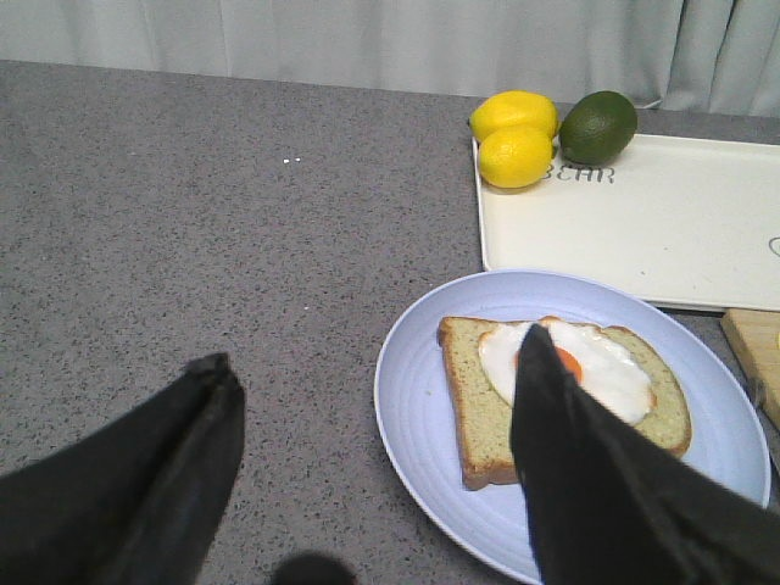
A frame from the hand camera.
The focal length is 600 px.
Sweeping your eyes across from the right edge, would the egg slice at (602, 366) be seen after or before the midpoint?
[A] before [B] after
A
If you crop this photo a little at a time from the bottom edge, which of the green fruit at (600, 127) or the egg slice at (602, 366) gets cut off first?
[A] the egg slice [B] the green fruit
A
If the camera moved only as far as the green fruit at (600, 127) is away, would it still fall short of the egg slice at (602, 366)?
[A] no [B] yes
A
To centre the egg slice at (602, 366) in a zoomed-in view, which direction should the image itself be dragged, left or right?
[A] right [B] left
B
Suppose a depth sensor's output is colored so far things are bright and near things are dark. Which of the egg slice at (602, 366) or the green fruit at (600, 127) shows up darker?
[A] the egg slice [B] the green fruit
A
Suppose a robot must pull the lemon at (516, 152), not push it, so it lines up with the image centre. Which side of the lemon at (516, 152) should the gripper hold, left or right?
[A] right [B] left
B
